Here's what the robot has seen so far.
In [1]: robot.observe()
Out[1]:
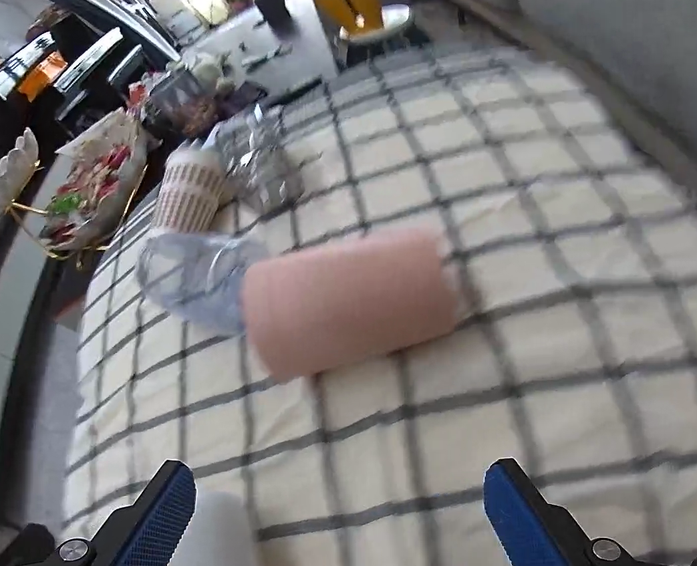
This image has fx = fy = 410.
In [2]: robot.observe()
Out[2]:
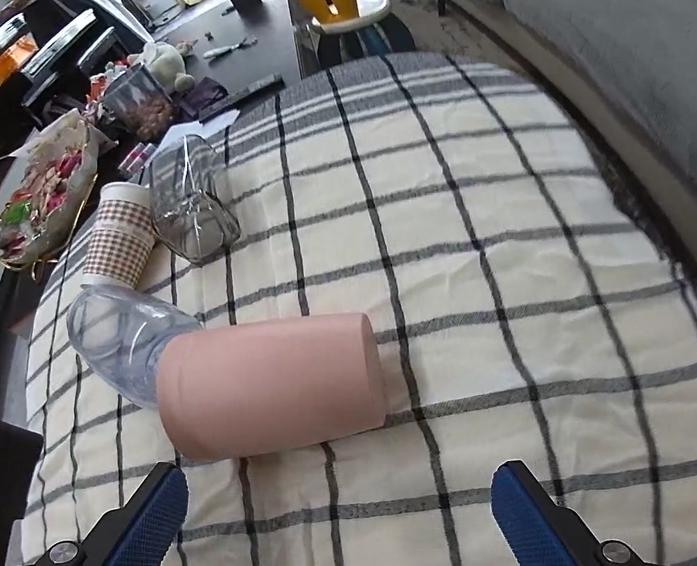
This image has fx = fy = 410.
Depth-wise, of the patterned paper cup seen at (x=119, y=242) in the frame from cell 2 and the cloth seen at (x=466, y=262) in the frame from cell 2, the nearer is the cloth.
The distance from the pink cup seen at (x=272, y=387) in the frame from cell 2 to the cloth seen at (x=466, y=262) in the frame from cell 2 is 13.9 cm.
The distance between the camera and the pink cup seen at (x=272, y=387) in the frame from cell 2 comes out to 17.6 cm.
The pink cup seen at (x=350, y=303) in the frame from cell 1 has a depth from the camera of 20.7 cm.
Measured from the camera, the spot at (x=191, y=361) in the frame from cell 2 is 18.6 cm away.
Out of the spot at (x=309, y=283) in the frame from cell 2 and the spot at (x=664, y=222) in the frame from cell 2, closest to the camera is the spot at (x=309, y=283) in the frame from cell 2.
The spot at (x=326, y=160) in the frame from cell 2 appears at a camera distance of 33.5 cm.
